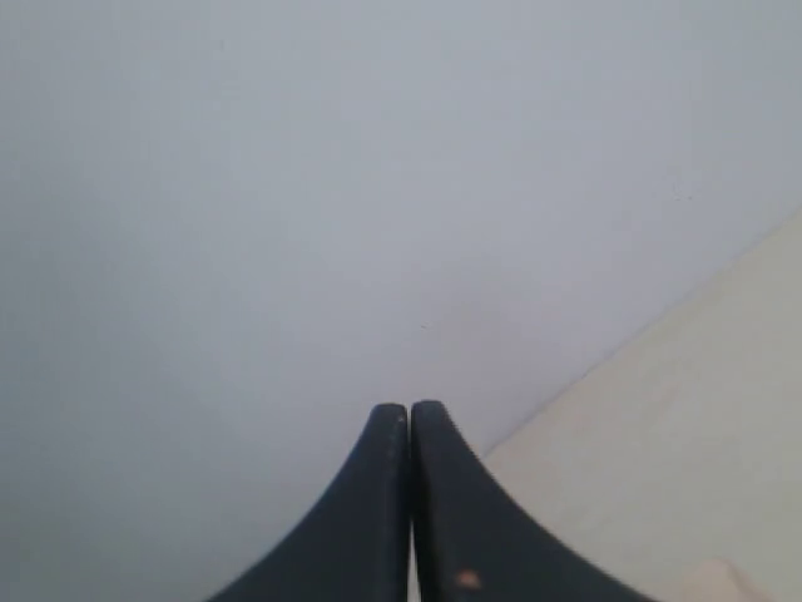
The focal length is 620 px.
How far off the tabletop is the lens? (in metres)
It's 0.301 metres up.

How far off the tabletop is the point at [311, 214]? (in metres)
It's 0.344 metres up.

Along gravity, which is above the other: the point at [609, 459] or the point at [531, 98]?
The point at [531, 98] is higher.

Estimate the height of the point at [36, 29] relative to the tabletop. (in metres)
It's 0.635 metres up.

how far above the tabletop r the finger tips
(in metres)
The drop is 0.264 metres.

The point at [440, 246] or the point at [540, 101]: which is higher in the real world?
It's the point at [540, 101].

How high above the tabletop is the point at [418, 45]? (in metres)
Its height is 0.376 metres.

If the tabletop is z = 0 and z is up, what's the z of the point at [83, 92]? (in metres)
Its height is 0.575 metres.

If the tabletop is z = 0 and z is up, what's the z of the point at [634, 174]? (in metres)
It's 0.139 metres up.

